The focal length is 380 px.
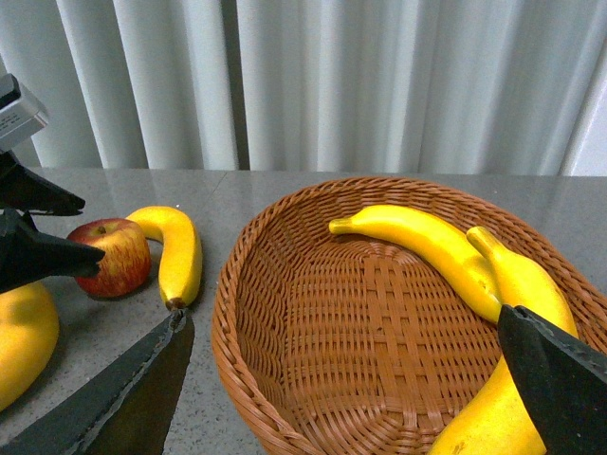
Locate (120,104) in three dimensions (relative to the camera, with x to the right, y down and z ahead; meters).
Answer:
(-0.302, -0.210, 0.617)

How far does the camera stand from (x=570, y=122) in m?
0.582

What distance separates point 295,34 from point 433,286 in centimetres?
41.9

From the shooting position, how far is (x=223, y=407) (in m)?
0.251

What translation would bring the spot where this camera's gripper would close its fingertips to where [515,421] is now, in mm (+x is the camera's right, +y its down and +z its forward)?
(96, 71, 83)

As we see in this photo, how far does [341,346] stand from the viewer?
28.5 centimetres

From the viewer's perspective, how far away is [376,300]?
1.078 ft

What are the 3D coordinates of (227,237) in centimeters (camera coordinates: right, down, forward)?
(-9.0, 0.6, 44.4)

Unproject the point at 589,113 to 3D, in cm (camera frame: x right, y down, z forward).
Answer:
(43.2, -18.0, 56.7)

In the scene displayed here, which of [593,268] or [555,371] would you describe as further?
[593,268]

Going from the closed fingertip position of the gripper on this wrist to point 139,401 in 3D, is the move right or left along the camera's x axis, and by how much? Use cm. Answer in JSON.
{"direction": "left", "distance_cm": 4.0}

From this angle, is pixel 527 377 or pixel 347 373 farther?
pixel 347 373

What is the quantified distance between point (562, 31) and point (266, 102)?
43.7cm

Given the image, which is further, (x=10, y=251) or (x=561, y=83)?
(x=561, y=83)

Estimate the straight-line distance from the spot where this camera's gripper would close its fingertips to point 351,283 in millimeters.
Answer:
253

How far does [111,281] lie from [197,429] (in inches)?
6.43

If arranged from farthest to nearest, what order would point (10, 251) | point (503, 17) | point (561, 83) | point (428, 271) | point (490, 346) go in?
point (561, 83), point (503, 17), point (428, 271), point (490, 346), point (10, 251)

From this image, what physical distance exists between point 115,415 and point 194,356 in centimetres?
23.9

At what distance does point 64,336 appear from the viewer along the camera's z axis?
308 mm

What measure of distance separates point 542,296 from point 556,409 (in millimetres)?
196

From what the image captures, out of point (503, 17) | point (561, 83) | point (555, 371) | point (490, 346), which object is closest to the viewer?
point (555, 371)

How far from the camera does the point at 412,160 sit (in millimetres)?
637

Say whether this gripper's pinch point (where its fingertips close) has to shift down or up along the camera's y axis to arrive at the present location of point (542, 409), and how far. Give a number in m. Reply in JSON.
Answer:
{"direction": "down", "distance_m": 0.018}

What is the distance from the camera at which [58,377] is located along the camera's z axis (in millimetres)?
272

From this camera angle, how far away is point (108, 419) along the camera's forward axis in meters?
0.063

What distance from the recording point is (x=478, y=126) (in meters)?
0.593
